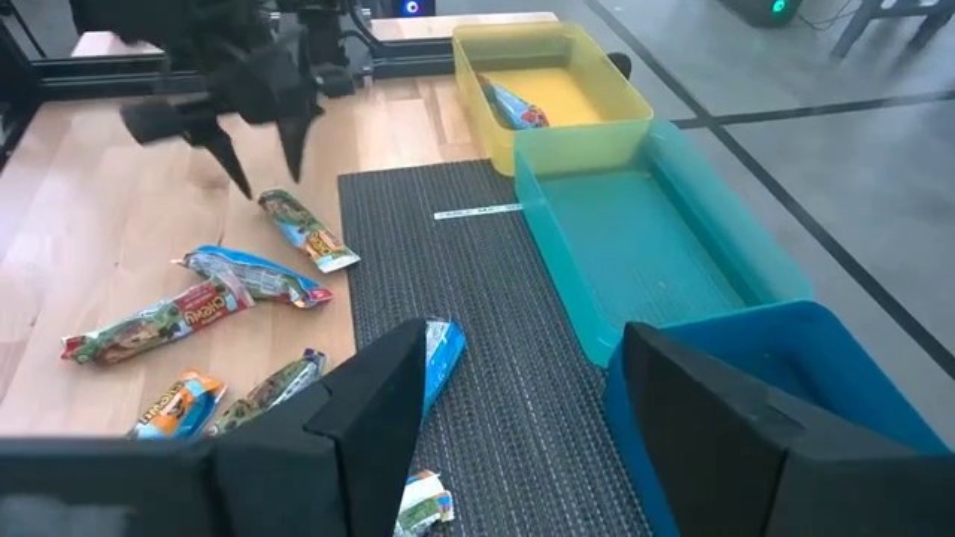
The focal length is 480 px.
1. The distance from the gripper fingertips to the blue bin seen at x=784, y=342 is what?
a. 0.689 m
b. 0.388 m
b
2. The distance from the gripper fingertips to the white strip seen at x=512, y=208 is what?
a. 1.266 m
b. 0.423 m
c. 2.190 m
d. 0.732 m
b
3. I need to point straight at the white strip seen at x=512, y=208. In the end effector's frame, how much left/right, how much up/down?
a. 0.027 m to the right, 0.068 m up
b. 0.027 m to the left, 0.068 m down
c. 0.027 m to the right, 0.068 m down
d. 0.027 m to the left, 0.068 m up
c
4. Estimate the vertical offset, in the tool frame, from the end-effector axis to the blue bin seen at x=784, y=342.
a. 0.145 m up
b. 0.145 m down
b
